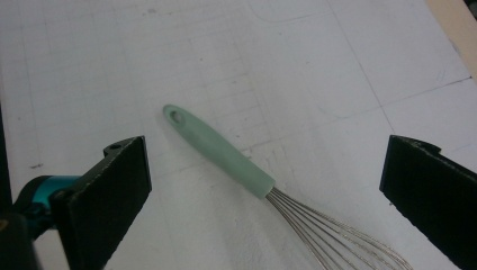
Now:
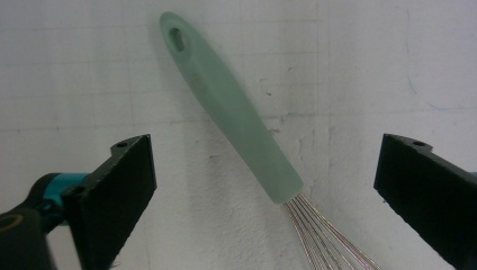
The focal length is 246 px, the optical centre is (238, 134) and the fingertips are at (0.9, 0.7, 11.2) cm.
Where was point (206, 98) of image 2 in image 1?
[200, 144]
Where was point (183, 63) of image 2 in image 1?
[181, 128]
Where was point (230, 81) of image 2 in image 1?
[211, 131]
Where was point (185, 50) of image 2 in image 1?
[181, 121]
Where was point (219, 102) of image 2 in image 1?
[208, 144]
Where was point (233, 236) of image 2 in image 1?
[242, 243]
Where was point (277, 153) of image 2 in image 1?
[253, 167]
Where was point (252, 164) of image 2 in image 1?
[239, 178]
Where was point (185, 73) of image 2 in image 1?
[183, 134]
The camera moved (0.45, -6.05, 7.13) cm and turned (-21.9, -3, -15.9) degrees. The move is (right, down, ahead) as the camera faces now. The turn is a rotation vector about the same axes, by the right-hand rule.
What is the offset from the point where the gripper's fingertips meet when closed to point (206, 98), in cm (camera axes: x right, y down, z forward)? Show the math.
Match in image 1: (200, 144)
Lens distortion: small
With the camera's turn undone = (200, 144) rotated by (21.9, 3, 15.9) degrees = (223, 38)
Parallax in y = 38 - 98 = -60 px
Pixels from centre = 38 - 134 = -96 px
Depth = (focal length * move down - pixels from centre * move ahead) / parallax = (246 * (-6.05) - (-96) * 7.13) / (-60) = (-1488.3 - (-684.48)) / (-60) = -803.82 / (-60) = 13.4 cm
Right of the camera = (x - centre x) * depth / focal length = (206 - 238) * 13.4 / 246 = -1.7 cm
Down from the camera = (y - centre y) * depth / focal length = (98 - 134) * 13.4 / 246 = -2.0 cm
From the fingertips = (right, down, depth) - fingertips = (-1.7, -2.0, 13.4) - (0.9, 0.7, 11.2) = (-2.6, -2.7, 2.2) cm
Is that point where the fingertips would close? no
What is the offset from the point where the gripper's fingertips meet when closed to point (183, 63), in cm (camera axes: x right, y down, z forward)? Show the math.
Match in image 1: (181, 128)
Lens distortion: small
With the camera's turn undone = (181, 128) rotated by (21.9, 3, 15.9) degrees = (207, 14)
Parallax in y = 14 - 63 = -49 px
Pixels from centre = 14 - 134 = -120 px
Depth = (focal length * move down - pixels from centre * move ahead) / parallax = (246 * (-6.05) - (-120) * 7.13) / (-49) = (-1488.3 - (-855.6)) / (-49) = -632.7 / (-49) = 12.9 cm
Right of the camera = (x - centre x) * depth / focal length = (183 - 238) * 12.9 / 246 = -2.9 cm
Down from the camera = (y - centre y) * depth / focal length = (63 - 134) * 12.9 / 246 = -3.7 cm
From the fingertips = (right, down, depth) - fingertips = (-2.9, -3.7, 12.9) - (0.9, 0.7, 11.2) = (-3.8, -4.4, 1.7) cm
Is that point where the fingertips would close? no
